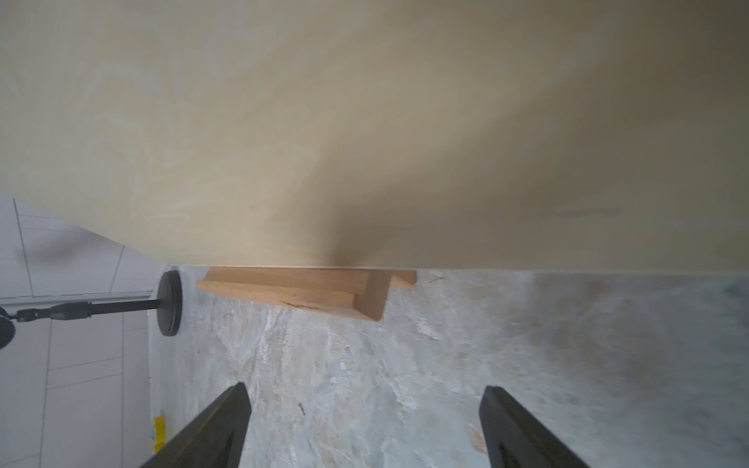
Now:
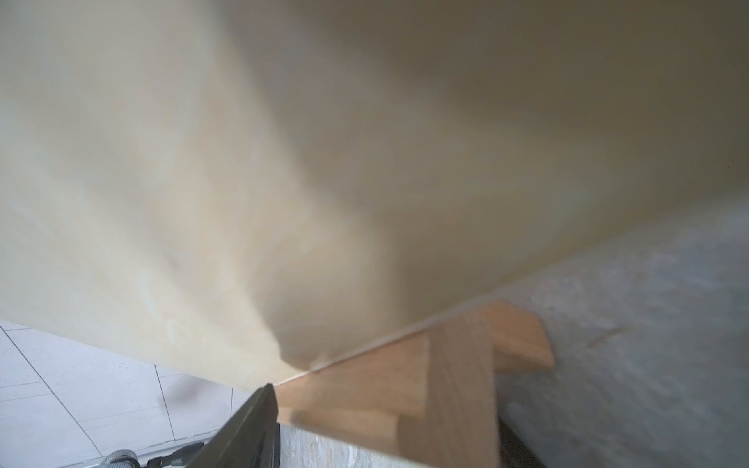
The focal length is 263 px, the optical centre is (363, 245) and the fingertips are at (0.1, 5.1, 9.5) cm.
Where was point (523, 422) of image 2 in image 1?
[390, 310]
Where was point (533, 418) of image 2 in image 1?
[396, 309]
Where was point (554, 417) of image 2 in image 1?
[405, 309]
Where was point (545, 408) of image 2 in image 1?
[402, 305]
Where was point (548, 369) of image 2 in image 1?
[410, 288]
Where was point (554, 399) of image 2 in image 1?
[408, 302]
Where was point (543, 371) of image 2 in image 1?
[407, 289]
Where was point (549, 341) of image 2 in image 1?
[415, 276]
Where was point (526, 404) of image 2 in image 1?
[395, 302]
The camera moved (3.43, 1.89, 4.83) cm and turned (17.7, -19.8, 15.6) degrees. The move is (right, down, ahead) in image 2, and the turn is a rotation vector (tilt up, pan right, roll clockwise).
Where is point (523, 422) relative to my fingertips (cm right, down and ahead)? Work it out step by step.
Match in image 1: (390, 310)
Lens distortion: small
With the camera's turn undone = (390, 310) rotated by (-17.7, 19.8, -15.6) degrees = (536, 394)
Parallax in y = 394 - 422 = -28 px
Pixels from centre = 394 - 245 = 149 px
Depth = (focal length * move down - pixels from centre * move ahead) / parallax = (263 * 1.89 - 149 * 4.83) / (-28) = (497.07 - 719.67) / (-28) = -222.6 / (-28) = 8.0 cm
Right of the camera ≈ 4.9 cm
Down from the camera ≈ 5.0 cm
Offset = (right, down, depth) - fingertips = (4.9, 5.0, 8.0) - (0.1, 5.1, 9.5) = (4.8, -0.1, -1.5) cm
Between the fingers? maybe
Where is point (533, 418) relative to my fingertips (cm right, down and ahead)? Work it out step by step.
Match in image 1: (396, 309)
Lens distortion: small
With the camera's turn undone = (396, 309) rotated by (-17.7, 19.8, -15.6) degrees = (544, 392)
Parallax in y = 392 - 418 = -26 px
Pixels from centre = 392 - 245 = 147 px
Depth = (focal length * move down - pixels from centre * move ahead) / parallax = (263 * 1.89 - 147 * 4.83) / (-26) = (497.07 - 710.01) / (-26) = -212.94 / (-26) = 8.2 cm
Right of the camera ≈ 5.3 cm
Down from the camera ≈ 5.0 cm
Offset = (right, down, depth) - fingertips = (5.3, 5.0, 8.2) - (0.1, 5.1, 9.5) = (5.2, -0.1, -1.3) cm
Between the fingers? no
